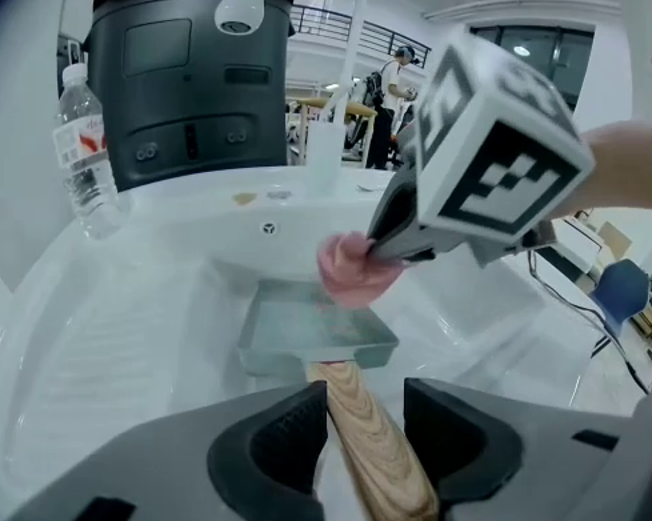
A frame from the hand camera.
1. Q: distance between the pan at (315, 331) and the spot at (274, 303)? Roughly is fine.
4 inches.
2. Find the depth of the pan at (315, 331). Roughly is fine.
11 inches.
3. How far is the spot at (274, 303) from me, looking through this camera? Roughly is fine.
13 inches.
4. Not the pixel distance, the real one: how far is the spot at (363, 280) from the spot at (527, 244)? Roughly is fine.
6 inches.
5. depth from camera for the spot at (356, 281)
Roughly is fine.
8 inches.
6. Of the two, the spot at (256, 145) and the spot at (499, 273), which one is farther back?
The spot at (256, 145).
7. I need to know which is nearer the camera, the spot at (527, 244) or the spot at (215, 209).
The spot at (527, 244).
